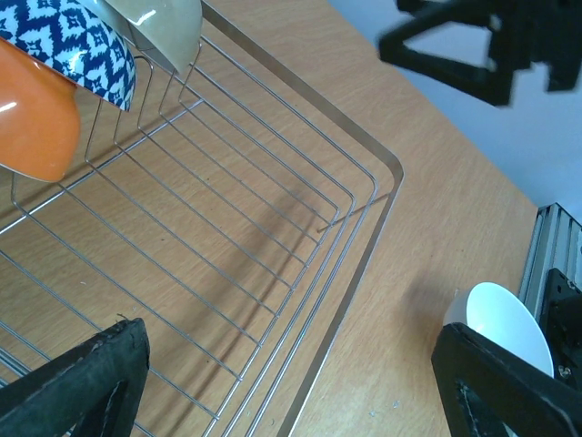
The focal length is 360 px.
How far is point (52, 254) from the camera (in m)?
0.27
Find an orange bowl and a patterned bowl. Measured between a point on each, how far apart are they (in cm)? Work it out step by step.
Orange bowl: pixel (39, 114), depth ≈ 20.0 cm
Patterned bowl: pixel (61, 34), depth ≈ 20.0 cm
Difference in the image plane ≈ 4.7 cm
Depth difference = 20.0 - 20.0 = 0.0 cm
Straight-line distance = √(difference in the image plane² + depth difference²) = √(4.7² + 0.0²) = 4.7 cm
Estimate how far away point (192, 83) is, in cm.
42.5
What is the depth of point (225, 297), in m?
0.31
